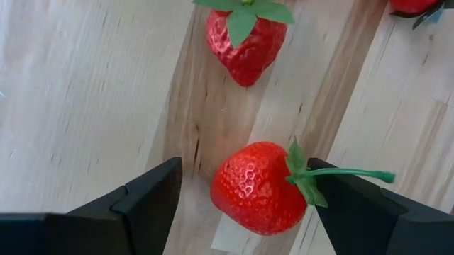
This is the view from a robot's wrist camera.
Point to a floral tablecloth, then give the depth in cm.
I don't see any floral tablecloth in this image.

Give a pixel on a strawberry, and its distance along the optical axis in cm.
x=257, y=187, 8.6 centimeters

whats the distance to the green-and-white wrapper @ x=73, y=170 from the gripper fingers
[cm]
The camera can't see the green-and-white wrapper from here.

